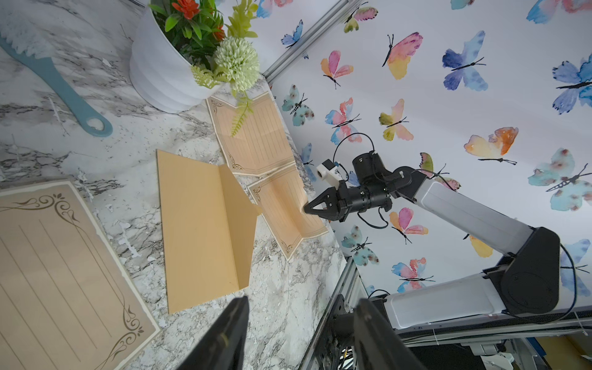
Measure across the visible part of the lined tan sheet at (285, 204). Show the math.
Real size ~ 17.3 cm
Opposite edges: (271, 175), (303, 239)
Apparent size = sqrt((303 - 271)**2 + (239 - 175)**2) = 72 px
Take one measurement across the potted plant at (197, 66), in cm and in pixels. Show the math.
Real size ~ 19.4 cm
Opposite edges: (130, 66), (259, 66)
Apparent size = 259 - 130 = 129 px
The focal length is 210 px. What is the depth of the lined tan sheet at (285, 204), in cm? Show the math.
Depth = focal length * real size / apparent size = 210 * 17.3 / 72 = 50.5 cm
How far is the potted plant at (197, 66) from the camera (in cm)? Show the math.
Depth = focal length * real size / apparent size = 210 * 19.4 / 129 = 31.6 cm
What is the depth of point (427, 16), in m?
0.599
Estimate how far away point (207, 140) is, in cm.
42.2
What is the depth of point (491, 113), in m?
0.570
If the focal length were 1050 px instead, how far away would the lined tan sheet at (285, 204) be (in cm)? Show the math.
Depth = focal length * real size / apparent size = 1050 * 17.3 / 72 = 252.3 cm
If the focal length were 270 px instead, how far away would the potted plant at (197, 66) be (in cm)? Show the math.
Depth = focal length * real size / apparent size = 270 * 19.4 / 129 = 40.6 cm
